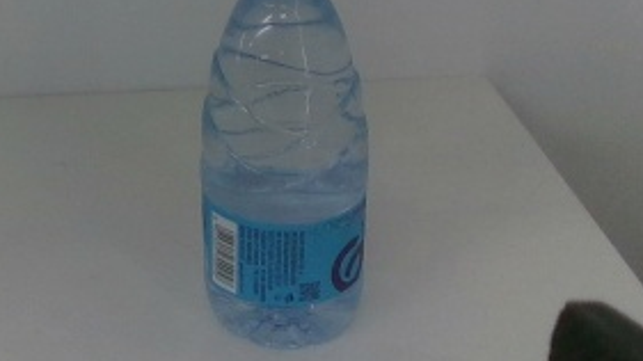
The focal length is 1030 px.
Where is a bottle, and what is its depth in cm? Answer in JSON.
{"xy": [282, 163], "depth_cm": 39.0}
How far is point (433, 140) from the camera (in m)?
0.59
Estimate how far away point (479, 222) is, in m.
0.51
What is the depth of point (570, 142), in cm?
68.3
